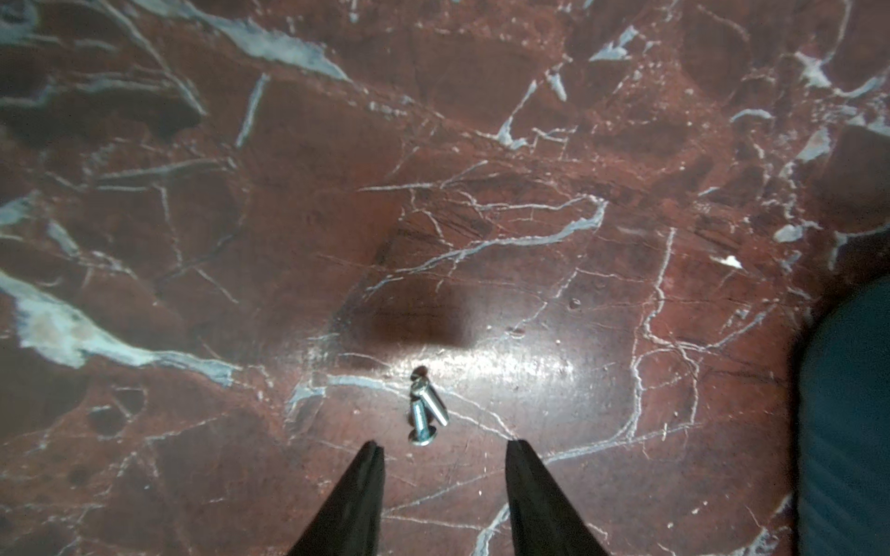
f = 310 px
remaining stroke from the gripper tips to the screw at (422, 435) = 25mm.
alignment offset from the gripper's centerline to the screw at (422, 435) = Left 9mm, down 24mm.
